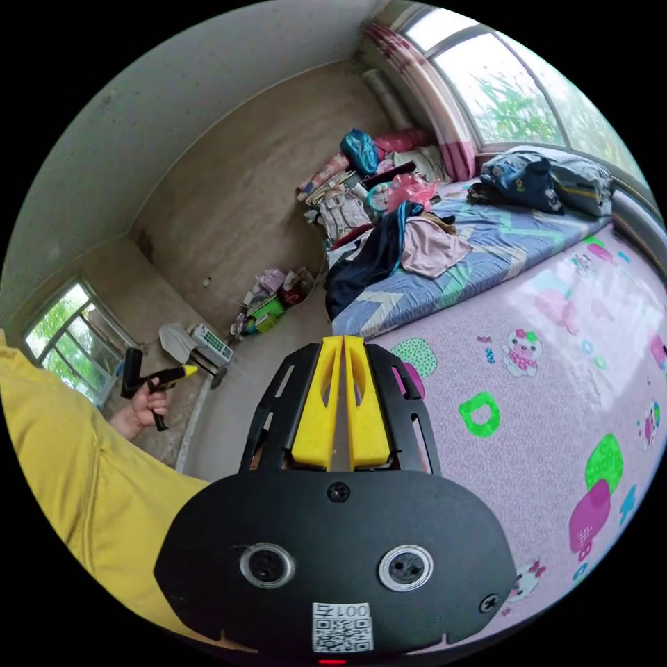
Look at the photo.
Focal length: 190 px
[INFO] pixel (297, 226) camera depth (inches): 82.6
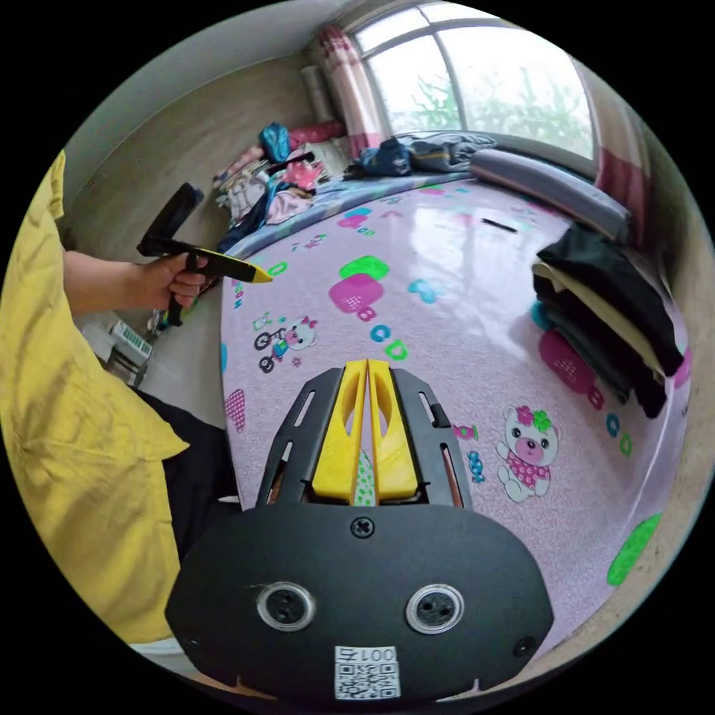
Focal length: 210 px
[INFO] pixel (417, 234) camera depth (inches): 23.2
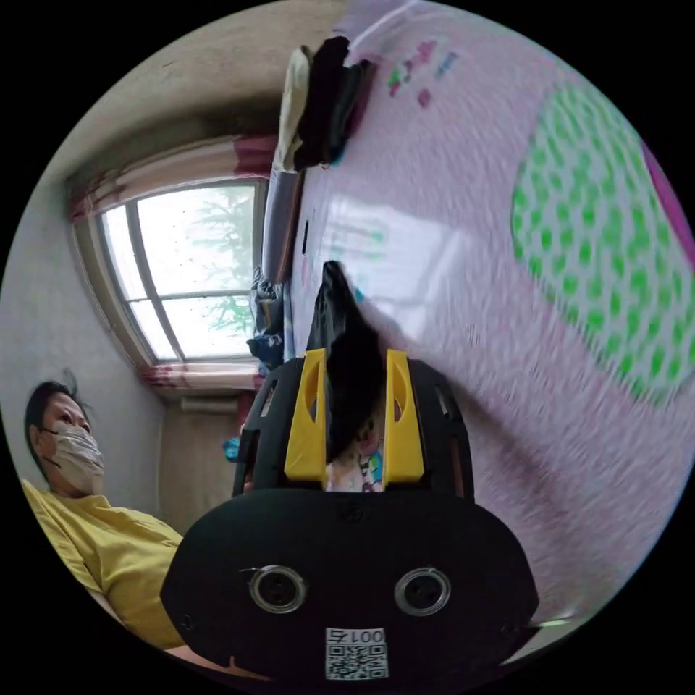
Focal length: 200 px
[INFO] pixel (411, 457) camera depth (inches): 2.5
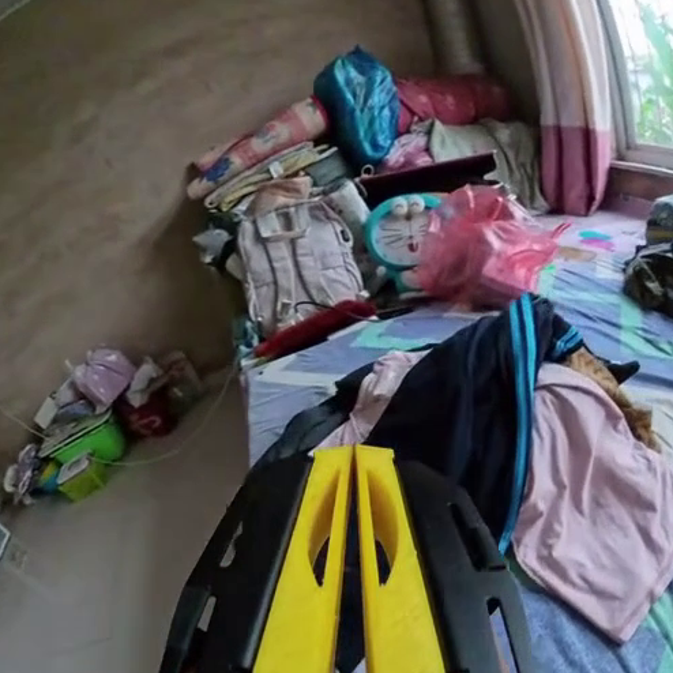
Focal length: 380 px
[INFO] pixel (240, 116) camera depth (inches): 70.4
